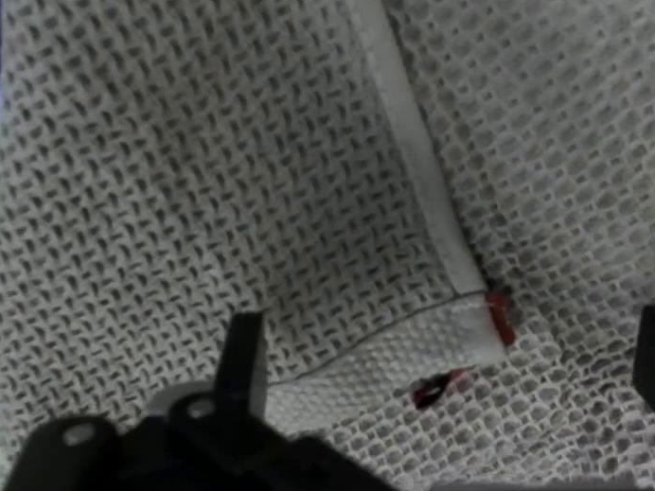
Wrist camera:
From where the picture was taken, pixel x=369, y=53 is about 149 millimetres away.
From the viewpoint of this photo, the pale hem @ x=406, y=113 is 153 millimetres away.
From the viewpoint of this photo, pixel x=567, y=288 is 167 millimetres away.
